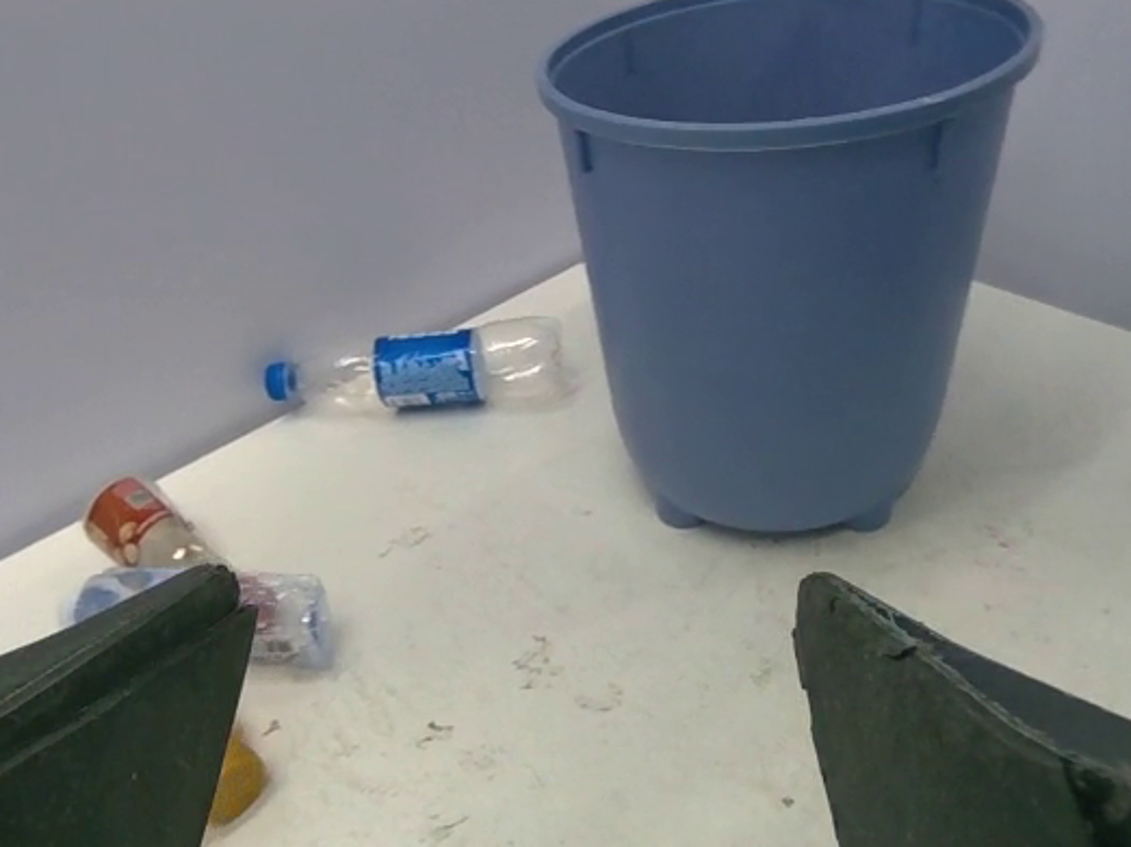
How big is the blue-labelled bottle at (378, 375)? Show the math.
Actual size ≈ 23.5 cm
Edges: (265, 387), (560, 357)
Apparent size = sqrt((560 - 265)^2 + (387 - 357)^2) = 297 px
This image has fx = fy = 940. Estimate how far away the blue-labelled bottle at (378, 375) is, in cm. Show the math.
Distance from the camera = focal length * actual size / apparent size = 940 * 23.5 / 297 = 74.4 cm
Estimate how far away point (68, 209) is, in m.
0.610
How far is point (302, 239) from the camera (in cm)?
72.2
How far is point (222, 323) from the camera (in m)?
0.711
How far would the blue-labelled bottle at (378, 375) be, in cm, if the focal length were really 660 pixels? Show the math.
Distance from the camera = focal length * actual size / apparent size = 660 * 23.5 / 297 = 52.2 cm
